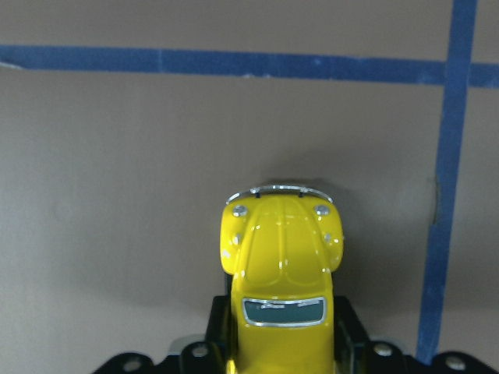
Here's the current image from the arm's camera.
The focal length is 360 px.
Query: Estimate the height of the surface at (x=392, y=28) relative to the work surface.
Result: 0 centimeters
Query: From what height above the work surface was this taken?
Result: 15 centimeters
